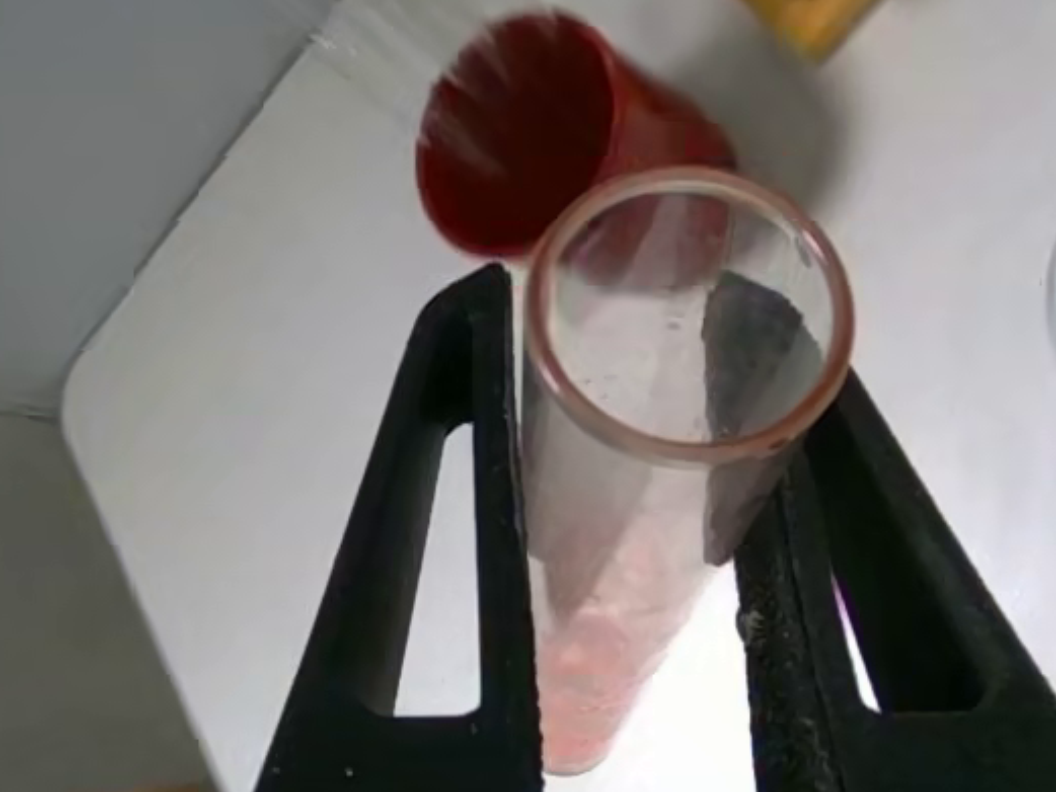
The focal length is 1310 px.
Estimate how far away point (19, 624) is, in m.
0.866
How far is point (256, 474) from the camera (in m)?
0.608
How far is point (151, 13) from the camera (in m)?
0.574
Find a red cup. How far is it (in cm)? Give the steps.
Position in the image: (554, 120)
Edge pixels: (417, 178), (651, 77)
Size in the image = √((651 - 417)² + (178 - 77)²) = 255 px
Physical size ≈ 8.5 cm
Depth = focal length · physical size / size in the image = 1310 · 8.5 / 255 = 43.7 cm
